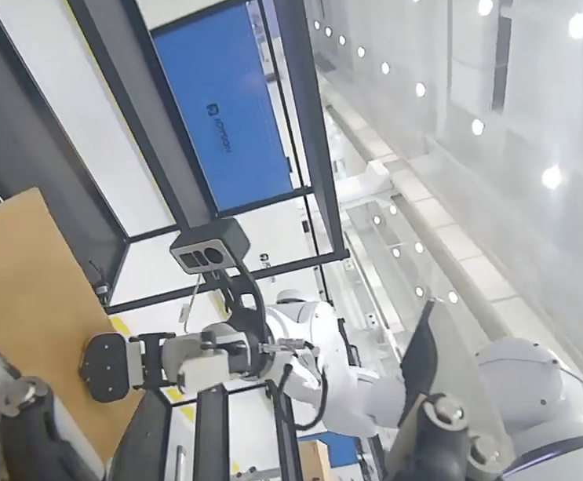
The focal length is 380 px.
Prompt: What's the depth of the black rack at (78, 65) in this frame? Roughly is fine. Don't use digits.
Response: Two hundred twenty centimetres

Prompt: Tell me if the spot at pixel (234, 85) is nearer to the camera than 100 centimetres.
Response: No

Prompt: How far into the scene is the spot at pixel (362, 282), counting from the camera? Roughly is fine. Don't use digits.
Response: Five hundred fifty-eight centimetres

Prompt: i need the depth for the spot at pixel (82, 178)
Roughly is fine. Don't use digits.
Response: One hundred ten centimetres

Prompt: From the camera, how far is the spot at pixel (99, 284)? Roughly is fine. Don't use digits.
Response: One hundred one centimetres

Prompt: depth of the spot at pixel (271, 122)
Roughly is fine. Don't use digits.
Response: Two hundred ninety-eight centimetres

